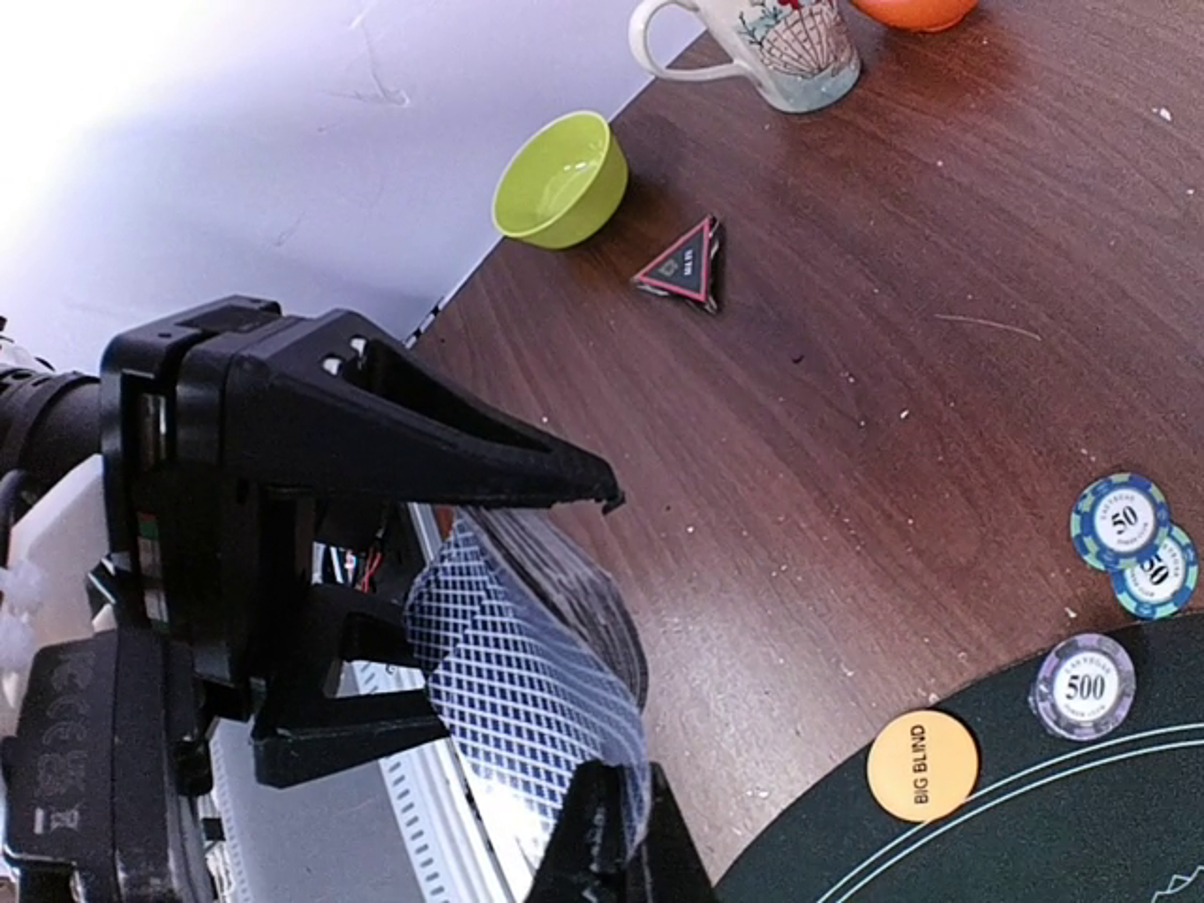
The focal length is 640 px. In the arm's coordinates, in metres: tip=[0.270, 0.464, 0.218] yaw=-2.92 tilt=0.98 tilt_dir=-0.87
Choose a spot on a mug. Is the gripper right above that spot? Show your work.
Mug: pixel (792, 47)
Going straight down, the gripper lands at: (886, 725)
Gap right in the picture: about 0.041 m, after correcting for the viewing angle (in raw pixels, the point is left of the landing spot)
Gap up in the picture: about 0.358 m
Picture right, in the arm's axes = (cos(yaw), sin(yaw)) = (cos(-2.92), sin(-2.92)) = (-0.976, -0.220)
Picture up, in the arm's axes = (-sin(yaw), cos(yaw)) = (0.220, -0.976)
Move = gap right * picture right + gap up * picture up = 0.041 * (-0.976, -0.220) + 0.358 * (0.220, -0.976) = (0.039, -0.358) m
Goal = tip + move = (0.270, 0.464) + (0.039, -0.358) = (0.309, 0.106) m
Length of the move = sqrt(0.039^2 + (-0.358)^2) = 0.360 m
Lined up (within 0.02 m)? 0.360 >= 0.02, so no
